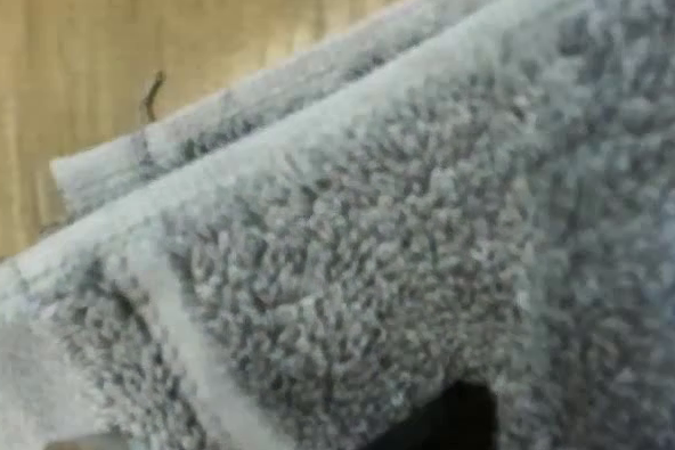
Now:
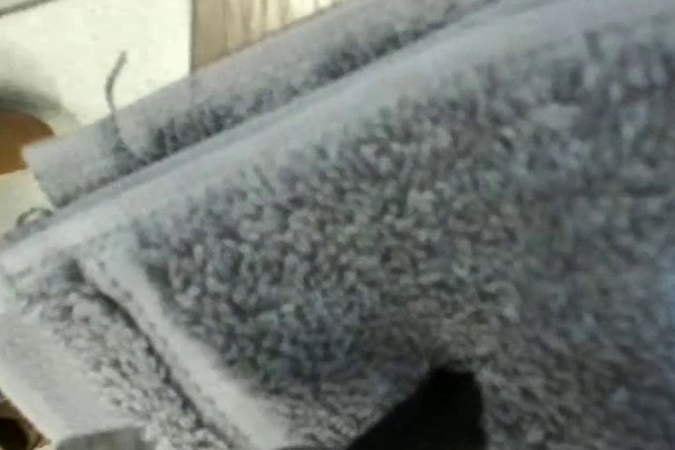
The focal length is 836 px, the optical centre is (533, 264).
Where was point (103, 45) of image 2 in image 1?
hidden
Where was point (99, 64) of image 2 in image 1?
hidden
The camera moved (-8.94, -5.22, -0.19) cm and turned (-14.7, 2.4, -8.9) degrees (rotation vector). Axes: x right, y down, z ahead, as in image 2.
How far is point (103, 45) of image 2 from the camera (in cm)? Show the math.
In image 1: hidden, so can't triangulate
Depth by eye ≈ 86.6 cm
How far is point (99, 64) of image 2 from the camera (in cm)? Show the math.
In image 1: hidden, so can't triangulate
Depth by eye ≈ 87.6 cm
